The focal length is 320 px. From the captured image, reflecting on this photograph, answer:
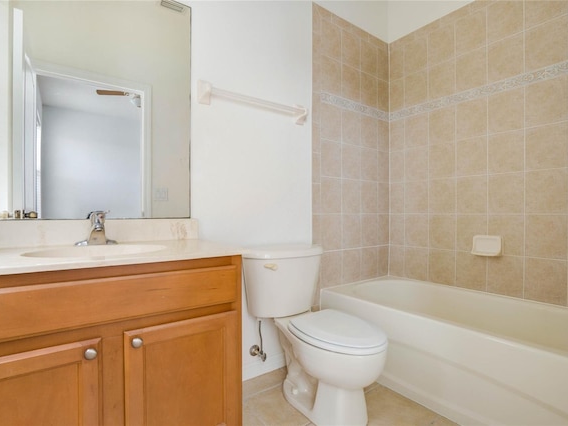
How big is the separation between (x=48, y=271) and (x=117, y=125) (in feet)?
2.71

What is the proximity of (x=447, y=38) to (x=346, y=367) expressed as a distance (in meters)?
2.19

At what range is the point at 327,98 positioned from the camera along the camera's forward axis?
2103 millimetres

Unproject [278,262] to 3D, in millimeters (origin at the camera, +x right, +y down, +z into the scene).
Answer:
(-24, 239, 1528)

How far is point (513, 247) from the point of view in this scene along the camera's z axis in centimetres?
180

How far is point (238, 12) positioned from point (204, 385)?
1783 millimetres

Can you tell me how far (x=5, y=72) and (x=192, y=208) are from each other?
0.85 metres

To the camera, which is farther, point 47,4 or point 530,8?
point 530,8

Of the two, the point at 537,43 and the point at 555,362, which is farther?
the point at 537,43

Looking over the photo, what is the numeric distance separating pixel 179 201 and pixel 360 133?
1394 mm

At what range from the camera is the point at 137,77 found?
4.92ft

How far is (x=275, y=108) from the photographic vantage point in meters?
1.82

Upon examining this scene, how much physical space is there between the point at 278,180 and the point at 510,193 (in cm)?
137

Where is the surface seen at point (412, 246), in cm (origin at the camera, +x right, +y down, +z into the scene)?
(97, 25, 233)

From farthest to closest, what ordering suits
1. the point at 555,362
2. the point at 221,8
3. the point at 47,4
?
the point at 221,8
the point at 47,4
the point at 555,362

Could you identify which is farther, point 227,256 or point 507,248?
point 507,248

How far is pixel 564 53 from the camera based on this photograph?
5.27 feet

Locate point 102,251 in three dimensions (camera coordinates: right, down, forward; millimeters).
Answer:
(-692, 147, 1238)

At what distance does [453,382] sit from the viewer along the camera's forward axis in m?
1.43

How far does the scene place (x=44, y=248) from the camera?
1185 millimetres

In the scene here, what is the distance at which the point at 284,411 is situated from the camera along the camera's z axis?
1570mm

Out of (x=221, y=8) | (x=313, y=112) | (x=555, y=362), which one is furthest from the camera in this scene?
(x=313, y=112)

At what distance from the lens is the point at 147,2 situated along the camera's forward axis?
151cm
